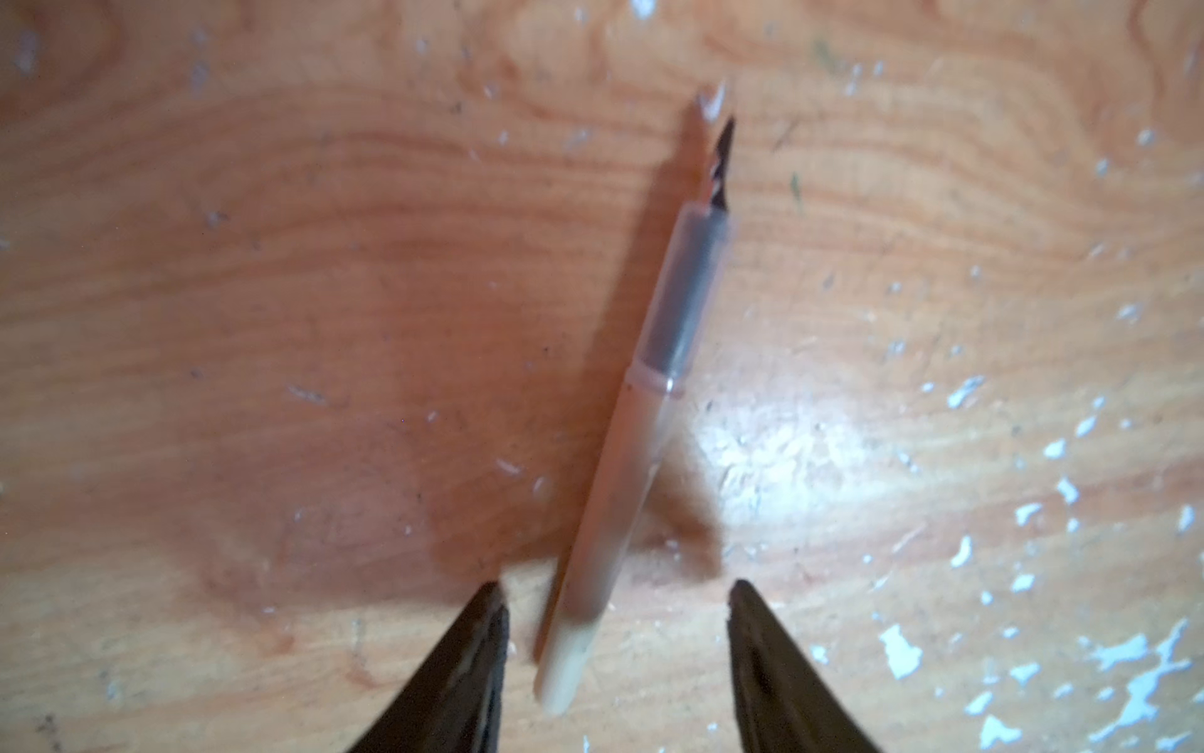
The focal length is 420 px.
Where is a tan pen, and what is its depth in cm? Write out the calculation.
Location: (641, 421)
Edges: (551, 712), (734, 125)
Size in pixels = √((734 − 551)² + (712 − 125)²) = 615 px
Real size ≈ 13.0 cm
Distance from the camera = focal length × real size / size in pixels = 420 × 13.0 / 615 = 8.9 cm
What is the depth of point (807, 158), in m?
0.075
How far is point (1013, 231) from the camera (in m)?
0.083
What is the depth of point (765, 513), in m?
0.098
